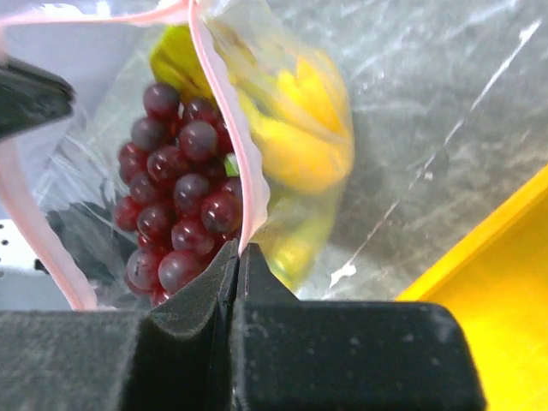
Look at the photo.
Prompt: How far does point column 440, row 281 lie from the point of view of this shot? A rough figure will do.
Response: 12 inches.

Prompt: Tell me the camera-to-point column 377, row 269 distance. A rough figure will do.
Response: 15 inches.

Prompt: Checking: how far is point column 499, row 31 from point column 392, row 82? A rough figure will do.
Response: 4 inches.

